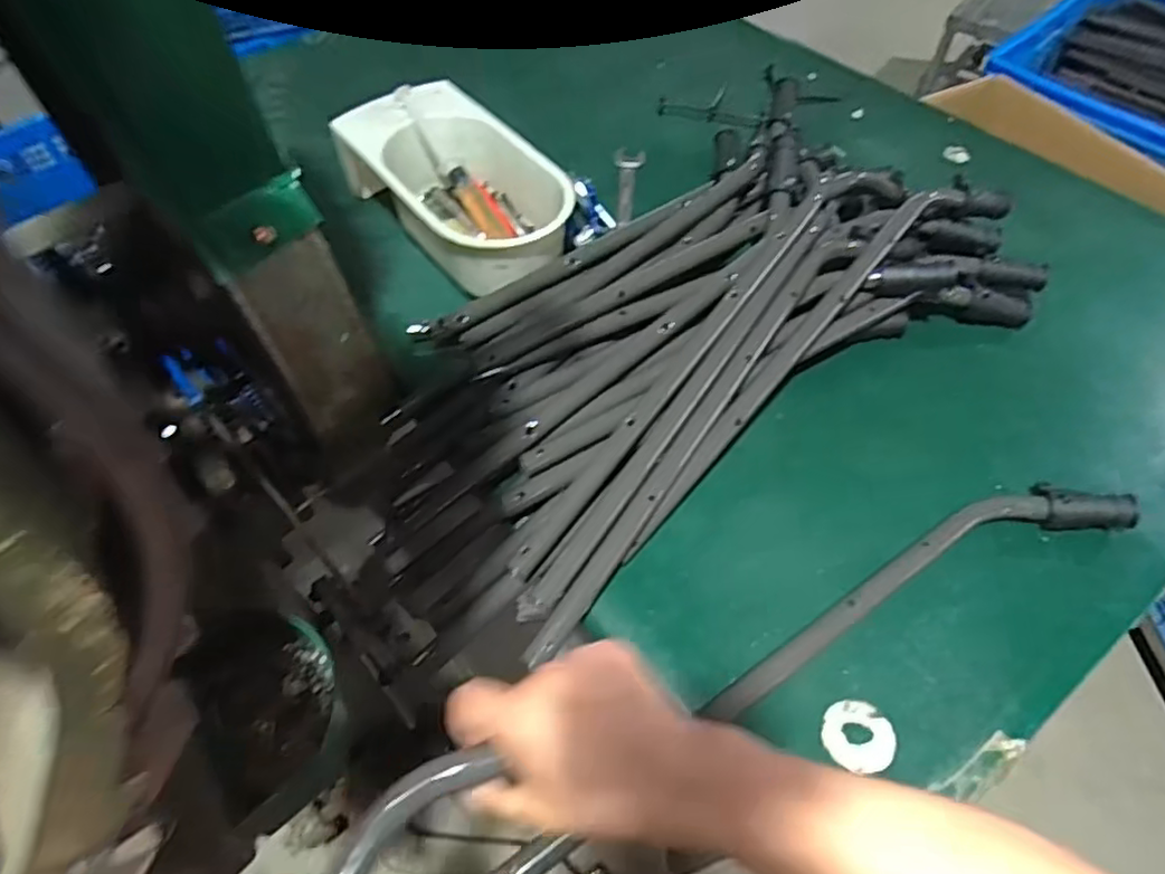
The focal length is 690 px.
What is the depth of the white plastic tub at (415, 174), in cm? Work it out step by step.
Edges: (367, 101), (551, 261)
True span ≈ 26.2 cm
Span in the image = √((551 - 367)² + (261 - 101)²) = 244 px
Depth = focal length × true span / span in the image = 690 × 26.2 / 244 = 74.1 cm
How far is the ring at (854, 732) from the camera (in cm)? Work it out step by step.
Edges: (820, 736), (897, 737)
True span ≈ 5.2 cm
Span in the image = √((897 - 820)² + (737 - 736)²) = 77 px
Depth = focal length × true span / span in the image = 690 × 5.2 / 77 = 46.6 cm
